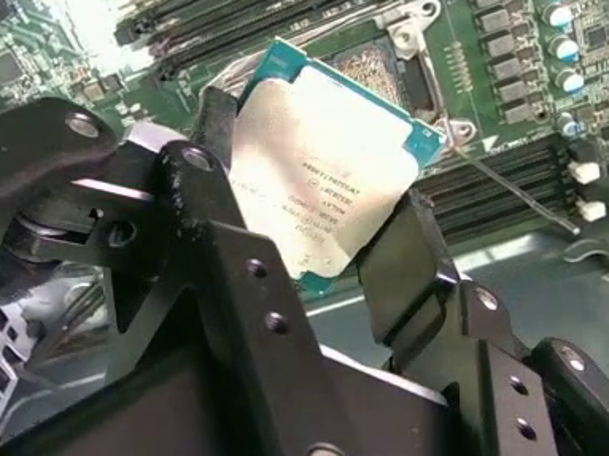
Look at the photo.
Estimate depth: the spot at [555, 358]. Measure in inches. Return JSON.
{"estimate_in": 4.6}
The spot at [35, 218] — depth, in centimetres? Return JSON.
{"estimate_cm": 9.9}
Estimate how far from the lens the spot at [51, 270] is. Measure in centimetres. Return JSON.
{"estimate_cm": 9.9}
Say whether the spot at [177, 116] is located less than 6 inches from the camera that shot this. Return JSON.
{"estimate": false}
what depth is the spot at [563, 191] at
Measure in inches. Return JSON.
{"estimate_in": 11.4}
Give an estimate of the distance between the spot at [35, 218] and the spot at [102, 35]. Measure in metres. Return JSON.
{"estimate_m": 0.175}
